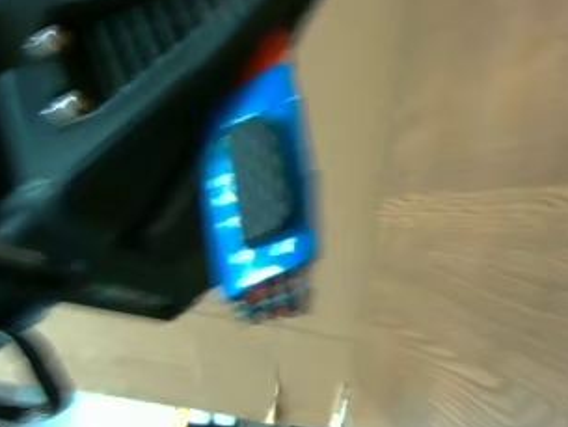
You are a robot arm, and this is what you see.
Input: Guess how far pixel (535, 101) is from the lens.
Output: 521 mm
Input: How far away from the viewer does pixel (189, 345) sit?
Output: 920 mm
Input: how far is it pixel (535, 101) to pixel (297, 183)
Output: 469 mm
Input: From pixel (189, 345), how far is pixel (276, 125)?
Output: 841 mm
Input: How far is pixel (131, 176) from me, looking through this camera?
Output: 126 mm
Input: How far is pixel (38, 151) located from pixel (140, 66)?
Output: 31 mm
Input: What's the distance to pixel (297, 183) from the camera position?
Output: 115 mm
